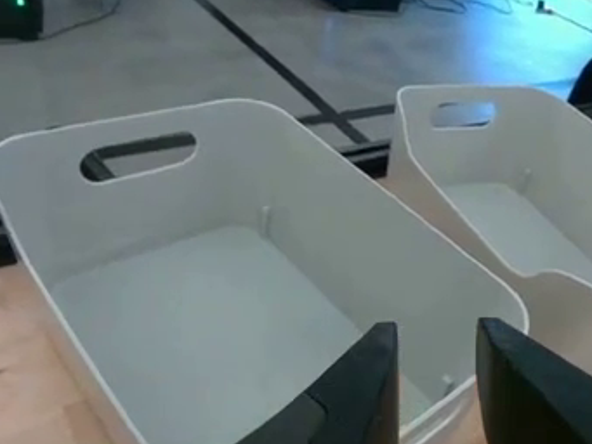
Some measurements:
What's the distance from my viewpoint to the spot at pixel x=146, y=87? 224 cm.
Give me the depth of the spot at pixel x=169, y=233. 32 cm.
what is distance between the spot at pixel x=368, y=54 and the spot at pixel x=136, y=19 108 cm.
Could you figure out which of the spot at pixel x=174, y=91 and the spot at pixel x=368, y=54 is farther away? The spot at pixel x=368, y=54.
